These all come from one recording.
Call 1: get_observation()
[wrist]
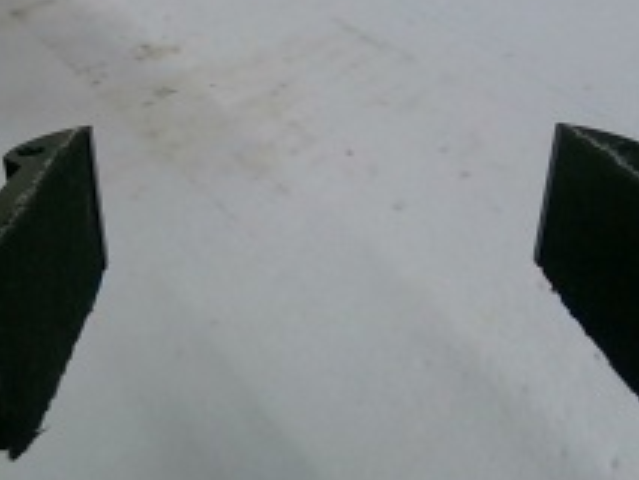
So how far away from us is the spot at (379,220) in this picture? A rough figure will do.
Approximately 234 millimeters.

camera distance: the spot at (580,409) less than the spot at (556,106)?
Yes.

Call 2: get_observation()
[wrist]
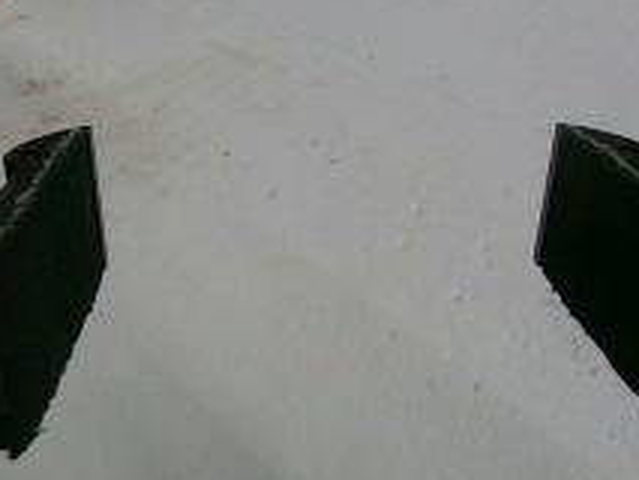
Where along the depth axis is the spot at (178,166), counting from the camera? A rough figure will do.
261 millimeters or so.

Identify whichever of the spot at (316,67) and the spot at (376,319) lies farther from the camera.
Looks like the spot at (316,67).

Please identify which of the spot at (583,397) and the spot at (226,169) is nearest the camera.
The spot at (583,397).

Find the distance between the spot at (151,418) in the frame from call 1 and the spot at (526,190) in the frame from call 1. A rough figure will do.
158 millimeters

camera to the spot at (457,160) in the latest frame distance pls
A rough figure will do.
274 millimeters, roughly.

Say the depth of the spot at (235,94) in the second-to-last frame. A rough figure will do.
About 273 millimeters.

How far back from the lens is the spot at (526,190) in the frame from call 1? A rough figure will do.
The depth is 250 millimeters.

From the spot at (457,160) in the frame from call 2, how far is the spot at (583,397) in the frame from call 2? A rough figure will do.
Around 111 millimeters.

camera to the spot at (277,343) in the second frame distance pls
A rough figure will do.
204 millimeters from the camera.

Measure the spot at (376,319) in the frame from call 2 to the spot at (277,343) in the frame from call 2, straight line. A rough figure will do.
About 33 millimeters, straight-line.

